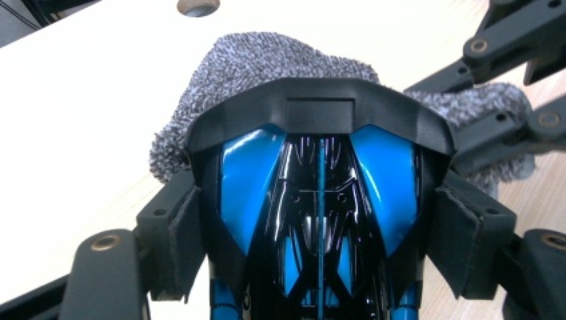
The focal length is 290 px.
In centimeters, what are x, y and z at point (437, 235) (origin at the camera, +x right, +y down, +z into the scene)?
(4.1, 2.0, 7.7)

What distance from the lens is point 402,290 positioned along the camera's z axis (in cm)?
7.9

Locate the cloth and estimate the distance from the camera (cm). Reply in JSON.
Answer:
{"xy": [267, 63], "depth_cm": 11.6}

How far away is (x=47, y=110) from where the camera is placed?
254mm

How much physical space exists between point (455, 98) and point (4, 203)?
294 millimetres

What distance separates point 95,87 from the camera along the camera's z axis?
0.879 feet

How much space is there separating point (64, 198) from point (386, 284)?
0.236 meters

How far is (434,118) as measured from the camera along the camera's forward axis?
0.240 feet

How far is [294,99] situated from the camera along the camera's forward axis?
73mm

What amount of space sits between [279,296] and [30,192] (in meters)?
0.236

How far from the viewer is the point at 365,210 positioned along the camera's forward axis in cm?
7.6

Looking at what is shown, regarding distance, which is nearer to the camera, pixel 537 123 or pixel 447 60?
pixel 537 123

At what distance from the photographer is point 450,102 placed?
0.100 meters

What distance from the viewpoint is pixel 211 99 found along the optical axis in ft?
0.366

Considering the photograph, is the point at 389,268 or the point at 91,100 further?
the point at 91,100

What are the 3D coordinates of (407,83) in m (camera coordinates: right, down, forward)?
(0.121, -0.075, 0.281)

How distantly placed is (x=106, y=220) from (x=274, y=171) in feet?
0.612

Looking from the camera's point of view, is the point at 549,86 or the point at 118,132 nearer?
the point at 118,132
